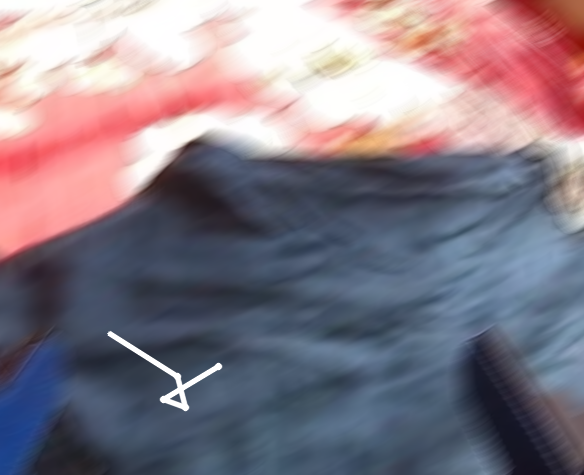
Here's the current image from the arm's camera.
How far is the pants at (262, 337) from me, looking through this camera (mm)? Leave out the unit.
198
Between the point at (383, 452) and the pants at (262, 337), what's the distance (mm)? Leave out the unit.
64
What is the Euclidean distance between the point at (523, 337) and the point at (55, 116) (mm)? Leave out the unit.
259
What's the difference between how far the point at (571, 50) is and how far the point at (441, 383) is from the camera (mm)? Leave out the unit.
1247
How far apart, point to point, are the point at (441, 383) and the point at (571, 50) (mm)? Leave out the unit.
1634
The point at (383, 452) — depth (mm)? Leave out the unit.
188
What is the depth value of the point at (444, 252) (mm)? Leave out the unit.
250
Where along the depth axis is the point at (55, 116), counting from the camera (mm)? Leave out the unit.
252
